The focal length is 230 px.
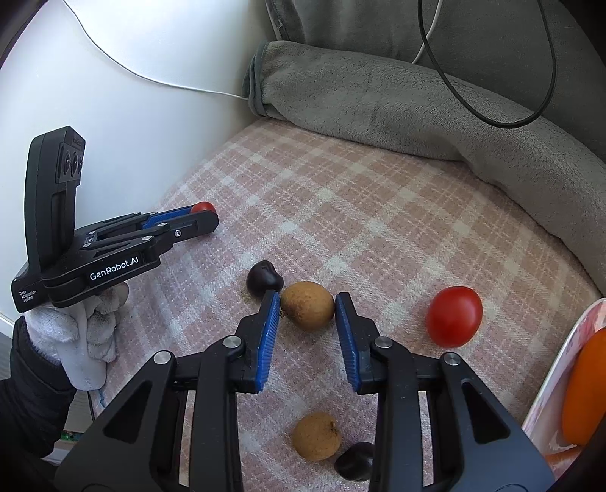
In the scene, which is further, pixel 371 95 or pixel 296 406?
pixel 371 95

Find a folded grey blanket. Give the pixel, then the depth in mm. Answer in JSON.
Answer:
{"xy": [397, 102], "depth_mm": 161}

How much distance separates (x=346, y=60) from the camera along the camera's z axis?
0.599 ft

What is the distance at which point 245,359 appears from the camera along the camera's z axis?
0.234 ft

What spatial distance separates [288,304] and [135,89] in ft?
0.903

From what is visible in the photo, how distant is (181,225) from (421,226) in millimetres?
173

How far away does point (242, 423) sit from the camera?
0.341 feet

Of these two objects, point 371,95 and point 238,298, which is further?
point 371,95

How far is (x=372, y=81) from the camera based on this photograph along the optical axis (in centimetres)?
17.6

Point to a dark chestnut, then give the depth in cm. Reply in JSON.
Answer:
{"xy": [264, 277], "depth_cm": 14.1}

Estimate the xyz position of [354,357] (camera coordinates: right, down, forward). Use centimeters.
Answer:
(1.7, 4.1, 7.2)

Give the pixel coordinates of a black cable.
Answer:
(509,125)

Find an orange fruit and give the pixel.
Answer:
(585, 389)

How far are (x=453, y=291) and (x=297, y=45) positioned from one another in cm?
29.1

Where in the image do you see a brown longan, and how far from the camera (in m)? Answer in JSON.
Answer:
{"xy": [308, 304], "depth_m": 0.116}

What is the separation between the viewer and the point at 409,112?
0.512 ft

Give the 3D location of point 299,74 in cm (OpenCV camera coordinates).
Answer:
(-0.5, -17.9, 20.8)

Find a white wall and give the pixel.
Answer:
(113, 113)

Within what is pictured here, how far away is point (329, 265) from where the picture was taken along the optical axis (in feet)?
0.495

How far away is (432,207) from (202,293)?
0.598 feet

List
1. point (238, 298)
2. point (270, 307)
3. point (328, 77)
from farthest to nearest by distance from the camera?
1. point (328, 77)
2. point (238, 298)
3. point (270, 307)

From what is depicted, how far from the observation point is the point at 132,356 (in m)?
0.142

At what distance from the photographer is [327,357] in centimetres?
12.0
